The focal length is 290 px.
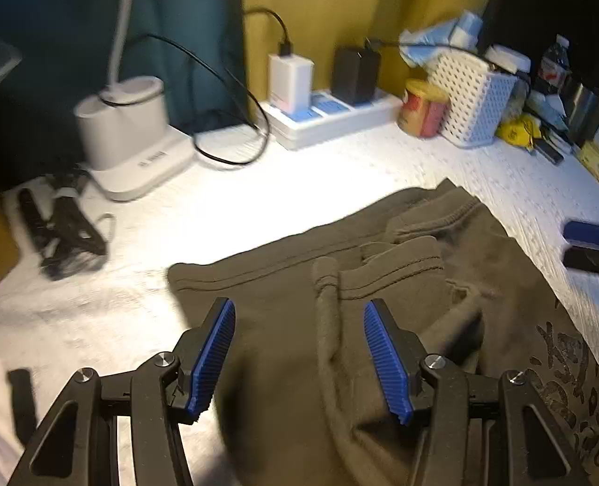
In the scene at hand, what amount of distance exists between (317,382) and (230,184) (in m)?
0.17

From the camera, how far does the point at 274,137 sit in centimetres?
28.7

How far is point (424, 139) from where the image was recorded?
0.33 m

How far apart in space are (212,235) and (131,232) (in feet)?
0.22

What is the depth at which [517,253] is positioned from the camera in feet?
0.63

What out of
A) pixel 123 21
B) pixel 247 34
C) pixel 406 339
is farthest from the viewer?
pixel 247 34

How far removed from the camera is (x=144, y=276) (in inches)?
6.80

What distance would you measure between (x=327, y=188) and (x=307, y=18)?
18.5 centimetres

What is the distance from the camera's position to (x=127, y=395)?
0.06 metres

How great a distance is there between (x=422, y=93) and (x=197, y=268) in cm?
30.4

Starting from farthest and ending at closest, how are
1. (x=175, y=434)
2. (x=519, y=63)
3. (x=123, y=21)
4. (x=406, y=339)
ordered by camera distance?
1. (x=519, y=63)
2. (x=123, y=21)
3. (x=406, y=339)
4. (x=175, y=434)

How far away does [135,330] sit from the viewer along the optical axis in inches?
5.87

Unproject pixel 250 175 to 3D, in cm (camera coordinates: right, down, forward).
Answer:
(-4.3, -6.0, 24.9)

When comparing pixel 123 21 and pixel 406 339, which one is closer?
pixel 406 339

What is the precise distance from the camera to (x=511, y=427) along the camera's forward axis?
0.148 ft

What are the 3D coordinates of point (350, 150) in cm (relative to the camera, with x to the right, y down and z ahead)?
(5.3, -9.7, 29.0)

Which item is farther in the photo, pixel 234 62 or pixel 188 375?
pixel 234 62

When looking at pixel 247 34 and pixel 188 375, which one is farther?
pixel 247 34

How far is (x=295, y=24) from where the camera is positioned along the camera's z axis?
0.23 metres

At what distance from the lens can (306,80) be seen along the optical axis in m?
0.26

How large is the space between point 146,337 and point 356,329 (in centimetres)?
12.2

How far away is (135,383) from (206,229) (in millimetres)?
151

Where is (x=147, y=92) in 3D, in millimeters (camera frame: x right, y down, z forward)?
(-138, -134, 208)
